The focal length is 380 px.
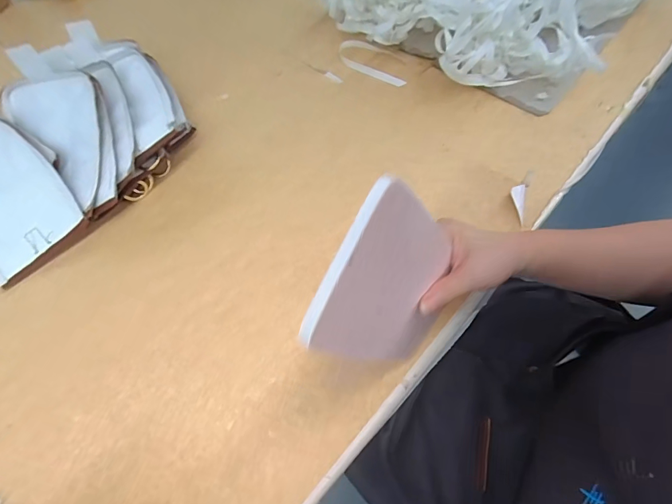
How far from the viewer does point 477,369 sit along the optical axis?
1.420 feet

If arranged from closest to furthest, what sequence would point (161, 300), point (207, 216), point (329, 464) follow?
point (329, 464) < point (161, 300) < point (207, 216)

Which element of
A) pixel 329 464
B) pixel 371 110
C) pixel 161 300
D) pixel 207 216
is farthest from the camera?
pixel 371 110

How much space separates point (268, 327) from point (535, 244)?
264mm

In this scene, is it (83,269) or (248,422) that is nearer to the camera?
(248,422)

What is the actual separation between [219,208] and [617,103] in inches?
19.82

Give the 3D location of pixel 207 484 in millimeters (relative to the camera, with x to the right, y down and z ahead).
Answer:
(-113, 205, 333)

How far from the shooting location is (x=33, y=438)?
1.173 feet

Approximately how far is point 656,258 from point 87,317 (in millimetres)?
543

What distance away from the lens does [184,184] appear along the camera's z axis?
475 mm

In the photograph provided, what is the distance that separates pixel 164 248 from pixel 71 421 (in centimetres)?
18.9

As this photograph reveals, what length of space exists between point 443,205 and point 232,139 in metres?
0.285

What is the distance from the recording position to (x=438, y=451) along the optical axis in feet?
1.352

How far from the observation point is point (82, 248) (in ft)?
1.442

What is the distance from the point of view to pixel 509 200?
1.361 ft

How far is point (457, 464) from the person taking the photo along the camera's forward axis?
1.300 ft

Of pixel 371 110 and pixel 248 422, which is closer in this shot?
pixel 248 422

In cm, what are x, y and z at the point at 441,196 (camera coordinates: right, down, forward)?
(12.2, -6.4, 43.3)

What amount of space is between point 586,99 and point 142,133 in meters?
0.545

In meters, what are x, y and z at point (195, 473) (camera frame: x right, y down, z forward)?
(-0.126, 0.198, 0.337)

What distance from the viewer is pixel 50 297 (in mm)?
417

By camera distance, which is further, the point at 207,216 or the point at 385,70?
the point at 385,70

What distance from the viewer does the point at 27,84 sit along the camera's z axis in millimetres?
452
